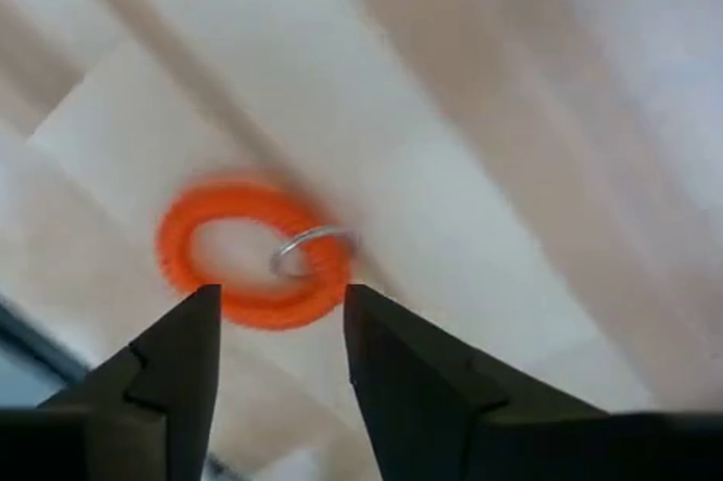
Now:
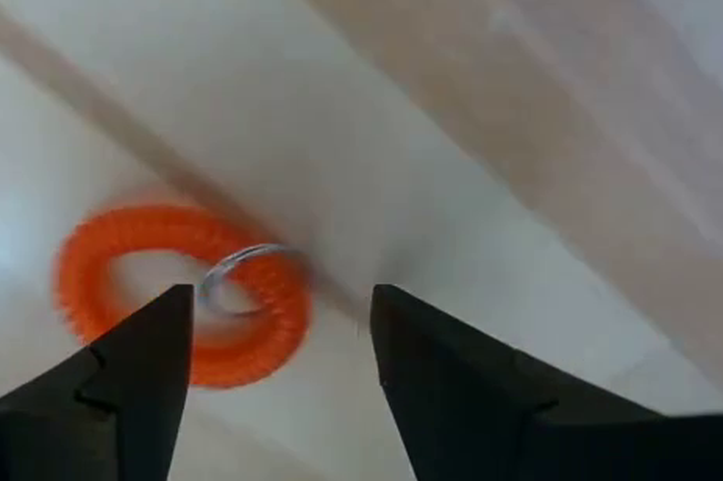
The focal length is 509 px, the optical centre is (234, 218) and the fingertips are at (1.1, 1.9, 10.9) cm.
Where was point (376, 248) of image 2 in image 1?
[404, 231]
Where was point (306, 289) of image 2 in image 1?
[347, 257]
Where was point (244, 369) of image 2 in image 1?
[294, 317]
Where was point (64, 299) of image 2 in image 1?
[163, 258]
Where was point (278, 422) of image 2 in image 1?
[310, 363]
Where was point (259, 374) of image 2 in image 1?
[305, 321]
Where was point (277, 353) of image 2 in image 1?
[319, 308]
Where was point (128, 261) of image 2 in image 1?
[214, 227]
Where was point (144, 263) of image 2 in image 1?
[227, 228]
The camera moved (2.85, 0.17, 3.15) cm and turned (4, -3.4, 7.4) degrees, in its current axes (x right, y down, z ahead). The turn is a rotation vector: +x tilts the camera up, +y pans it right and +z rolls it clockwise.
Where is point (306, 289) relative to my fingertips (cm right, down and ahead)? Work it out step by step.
In image 1: (347, 257)
Lens distortion: small
Corrected for the turn = (347, 257) rotated by (-4, 3.4, -7.4) degrees = (387, 277)
Disparity in x = 387 - 306 = 81 px
Pixels from centre = 387 - 234 = 153 px
Depth = (focal length * move right - pixels from centre * move ahead) / disparity = (509 * 2.85 - 153 * 3.15) / 81 = (1450.65 - 481.95) / 81 = 968.7 / 81 = 12.0 cm
Right of the camera = (x - centre x) * depth / focal length = (306 - 234) * 12.0 / 509 = 1.7 cm
Down from the camera = (y - centre y) * depth / focal length = (289 - 218) * 12.0 / 509 = 1.7 cm
From the fingertips = (right, down, depth) - fingertips = (1.7, 1.7, 12.0) - (1.1, 1.9, 10.9) = (0.6, -0.2, 1.1) cm
If I closed now, would that point be between the fingertips? maybe
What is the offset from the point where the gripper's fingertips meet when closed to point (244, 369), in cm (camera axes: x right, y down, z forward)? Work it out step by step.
In image 1: (294, 317)
Lens distortion: small
Corrected for the turn = (294, 317) rotated by (-4, 3.4, -7.4) degrees = (341, 345)
Disparity in x = 341 - 244 = 97 px
Pixels from centre = 341 - 234 = 107 px
Depth = (focal length * move right - pixels from centre * move ahead) / disparity = (509 * 2.85 - 107 * 3.15) / 97 = (1450.65 - 337.05) / 97 = 1113.6 / 97 = 11.5 cm
Right of the camera = (x - centre x) * depth / focal length = (244 - 234) * 11.5 / 509 = 0.2 cm
Down from the camera = (y - centre y) * depth / focal length = (369 - 218) * 11.5 / 509 = 3.4 cm
From the fingertips = (right, down, depth) - fingertips = (0.2, 3.4, 11.5) - (1.1, 1.9, 10.9) = (-0.9, 1.5, 0.6) cm
If I closed now, would that point be between the fingertips? maybe
